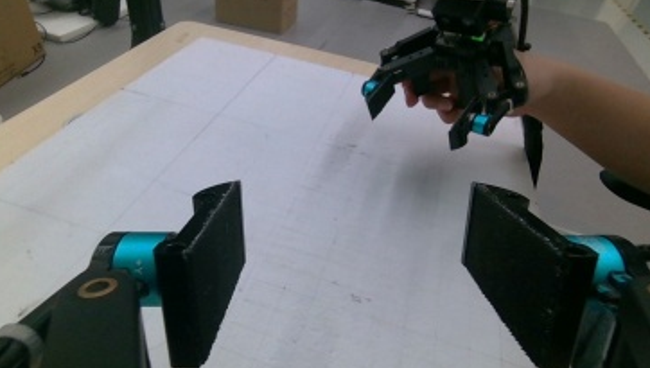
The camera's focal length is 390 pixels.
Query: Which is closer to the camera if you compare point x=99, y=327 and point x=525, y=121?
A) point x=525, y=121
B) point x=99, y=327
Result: B
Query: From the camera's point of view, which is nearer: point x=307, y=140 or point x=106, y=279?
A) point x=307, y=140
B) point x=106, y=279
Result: B
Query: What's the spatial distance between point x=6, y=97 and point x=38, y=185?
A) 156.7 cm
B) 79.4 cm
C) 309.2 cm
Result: A
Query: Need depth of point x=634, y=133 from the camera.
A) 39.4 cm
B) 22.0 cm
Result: A
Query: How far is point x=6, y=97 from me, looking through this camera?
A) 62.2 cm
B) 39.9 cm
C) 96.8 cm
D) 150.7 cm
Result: D
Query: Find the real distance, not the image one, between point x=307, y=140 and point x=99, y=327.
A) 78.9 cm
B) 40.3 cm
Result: B
